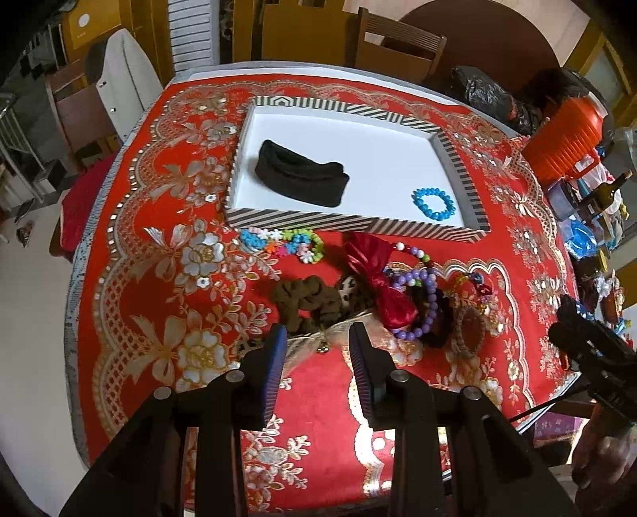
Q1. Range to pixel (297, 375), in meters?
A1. about 0.205 m

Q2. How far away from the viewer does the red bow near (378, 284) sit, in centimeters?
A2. about 22.4 cm

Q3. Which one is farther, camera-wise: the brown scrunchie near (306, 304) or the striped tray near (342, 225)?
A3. the striped tray

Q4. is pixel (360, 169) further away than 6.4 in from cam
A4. yes

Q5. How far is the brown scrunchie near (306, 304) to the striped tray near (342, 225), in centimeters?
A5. about 9.5 cm

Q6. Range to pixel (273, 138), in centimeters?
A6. about 31.2 cm

